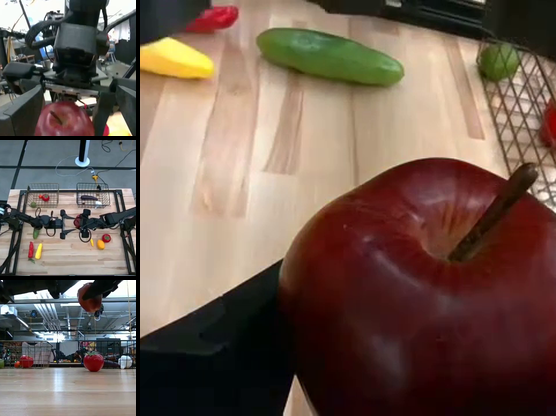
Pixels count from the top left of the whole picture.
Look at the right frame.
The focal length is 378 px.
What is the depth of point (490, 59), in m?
0.508
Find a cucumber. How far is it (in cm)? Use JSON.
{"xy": [329, 56], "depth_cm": 40.6}
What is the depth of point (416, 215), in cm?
7.5
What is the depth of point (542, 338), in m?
0.055
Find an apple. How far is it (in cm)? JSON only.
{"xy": [451, 302], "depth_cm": 5.7}
